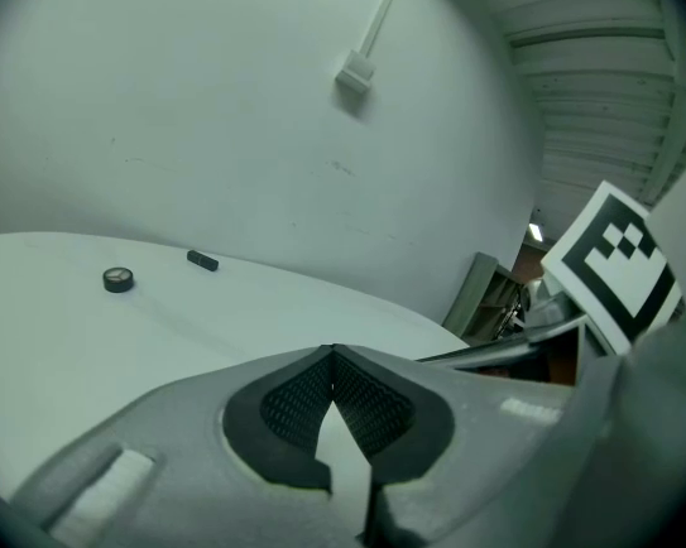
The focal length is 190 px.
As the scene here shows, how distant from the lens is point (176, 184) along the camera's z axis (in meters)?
0.323

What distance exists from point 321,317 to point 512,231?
5.465ft

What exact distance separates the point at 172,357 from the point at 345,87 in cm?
67.4

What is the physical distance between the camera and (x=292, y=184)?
17.57 inches

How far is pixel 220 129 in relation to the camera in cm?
31.5

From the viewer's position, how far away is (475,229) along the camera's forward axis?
90.8cm

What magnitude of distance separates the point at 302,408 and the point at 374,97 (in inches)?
26.87

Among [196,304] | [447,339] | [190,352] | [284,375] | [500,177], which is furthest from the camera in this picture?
[500,177]

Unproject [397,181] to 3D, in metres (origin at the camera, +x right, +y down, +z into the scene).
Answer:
(0.183, -0.306, 0.576)

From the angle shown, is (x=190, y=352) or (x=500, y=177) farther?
(x=500, y=177)

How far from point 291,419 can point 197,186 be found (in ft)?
1.630

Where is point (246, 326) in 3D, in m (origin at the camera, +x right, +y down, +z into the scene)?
(-0.146, 0.083, 0.272)

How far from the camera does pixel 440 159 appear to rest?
2.028 feet

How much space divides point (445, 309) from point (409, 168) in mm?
858

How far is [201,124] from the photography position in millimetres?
290

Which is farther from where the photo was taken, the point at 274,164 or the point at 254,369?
the point at 274,164

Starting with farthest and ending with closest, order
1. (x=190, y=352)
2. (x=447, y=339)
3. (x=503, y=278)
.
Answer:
(x=503, y=278) → (x=447, y=339) → (x=190, y=352)

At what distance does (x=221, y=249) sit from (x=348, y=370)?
47.4 centimetres

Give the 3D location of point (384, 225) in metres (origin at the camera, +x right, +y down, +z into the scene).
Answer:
(0.143, -0.164, 0.626)

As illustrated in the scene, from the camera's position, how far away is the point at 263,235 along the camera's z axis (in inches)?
18.46

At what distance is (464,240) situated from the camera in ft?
2.924

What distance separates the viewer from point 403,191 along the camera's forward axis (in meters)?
0.603

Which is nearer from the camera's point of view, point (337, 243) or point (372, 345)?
point (372, 345)
